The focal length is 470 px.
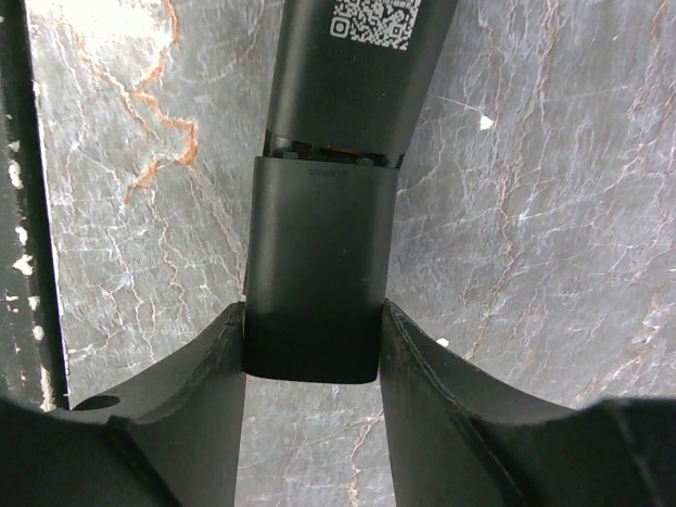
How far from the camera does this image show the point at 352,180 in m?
0.12

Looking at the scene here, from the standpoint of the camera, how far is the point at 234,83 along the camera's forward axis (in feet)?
0.41

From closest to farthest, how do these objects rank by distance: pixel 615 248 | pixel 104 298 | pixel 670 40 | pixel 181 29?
pixel 181 29
pixel 670 40
pixel 104 298
pixel 615 248

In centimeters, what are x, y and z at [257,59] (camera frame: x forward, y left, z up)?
(12.1, 2.1, 5.1)

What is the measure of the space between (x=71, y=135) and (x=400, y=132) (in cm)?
9.0

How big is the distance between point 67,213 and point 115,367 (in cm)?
7.3

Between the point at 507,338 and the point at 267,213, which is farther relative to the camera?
the point at 507,338

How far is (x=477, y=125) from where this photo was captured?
14.2cm

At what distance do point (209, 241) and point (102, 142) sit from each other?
44mm

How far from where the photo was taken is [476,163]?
0.493 ft

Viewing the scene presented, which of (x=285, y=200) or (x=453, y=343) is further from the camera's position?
(x=453, y=343)

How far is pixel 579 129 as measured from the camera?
0.15m

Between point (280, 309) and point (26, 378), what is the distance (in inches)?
4.83

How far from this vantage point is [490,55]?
130 millimetres

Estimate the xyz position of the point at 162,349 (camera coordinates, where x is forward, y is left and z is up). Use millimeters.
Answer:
(180, 69, -37)

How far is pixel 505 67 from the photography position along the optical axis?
0.13m

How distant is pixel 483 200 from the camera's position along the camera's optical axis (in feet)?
0.52

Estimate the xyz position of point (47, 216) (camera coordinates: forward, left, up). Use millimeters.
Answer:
(141, 90, 11)

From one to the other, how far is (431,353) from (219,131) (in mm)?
83

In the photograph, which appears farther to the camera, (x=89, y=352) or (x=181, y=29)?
(x=89, y=352)

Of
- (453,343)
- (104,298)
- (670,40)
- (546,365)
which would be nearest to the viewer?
(670,40)

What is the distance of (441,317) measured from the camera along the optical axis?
192 millimetres

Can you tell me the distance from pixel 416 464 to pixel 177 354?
5.3 cm
